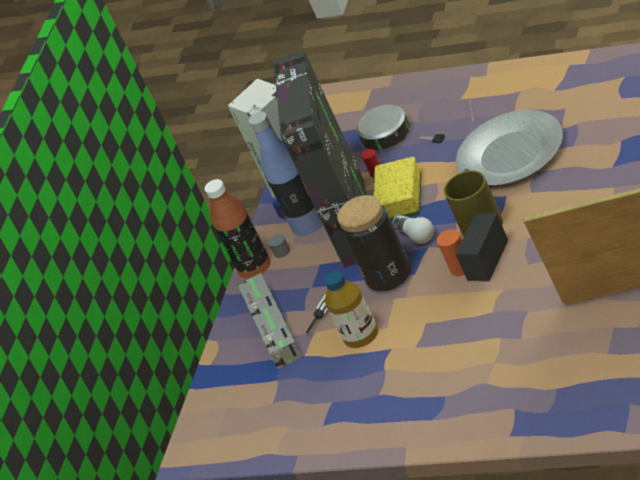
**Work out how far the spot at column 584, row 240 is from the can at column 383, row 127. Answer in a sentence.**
The distance from the spot at column 584, row 240 to the can at column 383, row 127 is 0.65 metres.

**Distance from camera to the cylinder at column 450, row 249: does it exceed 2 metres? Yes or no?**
yes

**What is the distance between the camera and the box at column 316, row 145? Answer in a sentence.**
The camera sees the box at column 316, row 145 at a depth of 4.35 metres.

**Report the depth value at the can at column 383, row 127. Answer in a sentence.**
The range from the camera to the can at column 383, row 127 is 4.68 metres.

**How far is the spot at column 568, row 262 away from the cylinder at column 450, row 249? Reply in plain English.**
Straight-line distance, the spot at column 568, row 262 to the cylinder at column 450, row 249: 0.25 metres.

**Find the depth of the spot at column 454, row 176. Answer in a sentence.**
The estimated depth of the spot at column 454, row 176 from the camera is 4.43 metres.

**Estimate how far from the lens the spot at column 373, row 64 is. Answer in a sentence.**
The camera sees the spot at column 373, row 64 at a depth of 6.11 metres.

